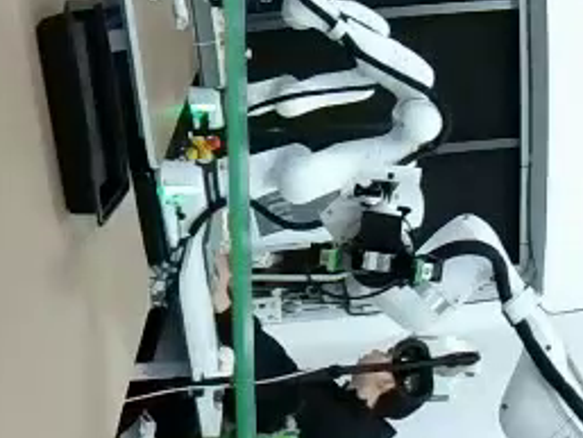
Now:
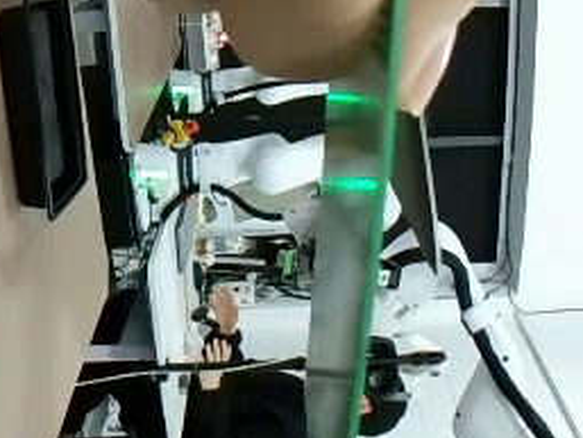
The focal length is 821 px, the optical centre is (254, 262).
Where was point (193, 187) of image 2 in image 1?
[220, 201]
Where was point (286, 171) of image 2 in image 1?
[313, 180]
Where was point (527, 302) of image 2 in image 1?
[552, 303]
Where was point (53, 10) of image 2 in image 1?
[89, 19]
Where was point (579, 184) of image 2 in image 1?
out of view
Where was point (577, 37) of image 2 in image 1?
out of view
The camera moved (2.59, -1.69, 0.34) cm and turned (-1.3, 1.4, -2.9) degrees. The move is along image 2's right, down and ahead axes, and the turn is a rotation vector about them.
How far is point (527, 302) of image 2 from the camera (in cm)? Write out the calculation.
In image 1: (552, 303)
Lens distortion: too large to triangulate
Depth by eye ≈ 500.4 cm
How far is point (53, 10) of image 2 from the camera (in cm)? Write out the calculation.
In image 1: (89, 19)
Lens distortion: too large to triangulate
Depth by eye ≈ 71.7 cm
